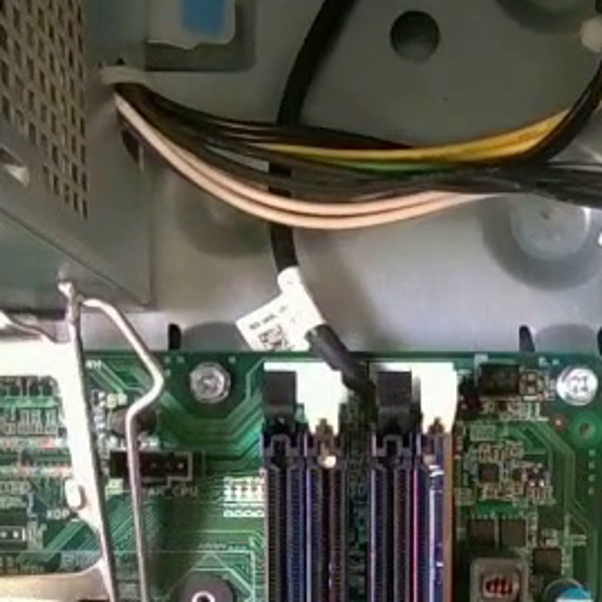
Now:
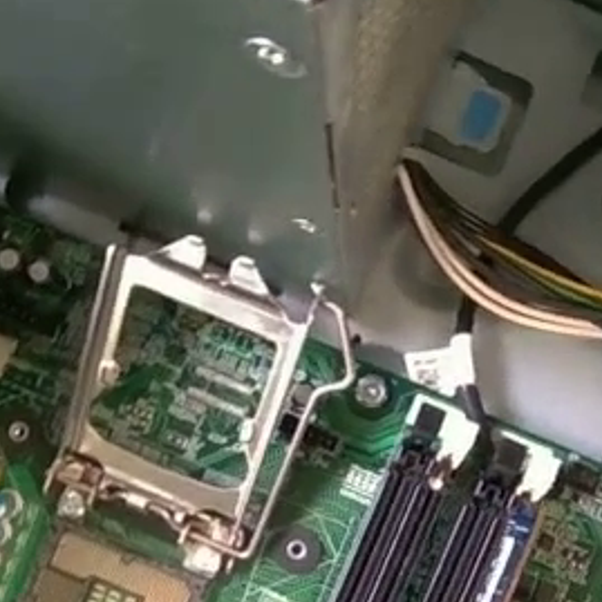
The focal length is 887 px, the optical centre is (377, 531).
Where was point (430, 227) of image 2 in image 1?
[188, 158]
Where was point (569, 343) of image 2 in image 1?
[422, 227]
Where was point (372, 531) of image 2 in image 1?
[277, 546]
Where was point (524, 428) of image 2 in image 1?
[408, 350]
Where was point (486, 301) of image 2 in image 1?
[299, 218]
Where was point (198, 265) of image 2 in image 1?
out of view
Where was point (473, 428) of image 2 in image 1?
[339, 377]
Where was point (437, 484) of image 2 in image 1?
[329, 460]
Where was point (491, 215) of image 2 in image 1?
[264, 114]
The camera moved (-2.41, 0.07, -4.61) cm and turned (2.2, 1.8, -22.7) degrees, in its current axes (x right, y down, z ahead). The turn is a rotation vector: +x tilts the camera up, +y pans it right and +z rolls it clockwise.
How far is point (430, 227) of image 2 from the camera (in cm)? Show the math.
Same point in image 1: (188, 158)
Lens distortion: small
Corrected for the turn = (188, 158) rotated by (-2.2, -1.8, 22.7) degrees = (313, 147)
Parallax in x = 313 − 430 = -117 px
Pixels from centre = 313 − 377 = -64 px
Depth = (focal length × move right − pixels from centre × move ahead) / parallax = (887 × (-2.41) − (-64) × (-4.61)) / (-117) = (-2137.67 − 295.04) / (-117) = -2432.71 / (-117) = 20.8 cm
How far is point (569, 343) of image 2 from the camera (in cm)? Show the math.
Same point in image 1: (422, 227)
Lens distortion: small
Corrected for the turn = (422, 227) rotated by (-2.2, -1.8, 22.7) degrees = (500, 299)
Parallax in x = 500 − 569 = -69 px
Pixels from centre = 500 − 377 = 123 px
Depth = (focal length × move right − pixels from centre × move ahead) / parallax = (887 × (-2.41) − 123 × (-4.61)) / (-69) = (-2137.67 − (-567.03)) / (-69) = -1570.64 / (-69) = 22.8 cm
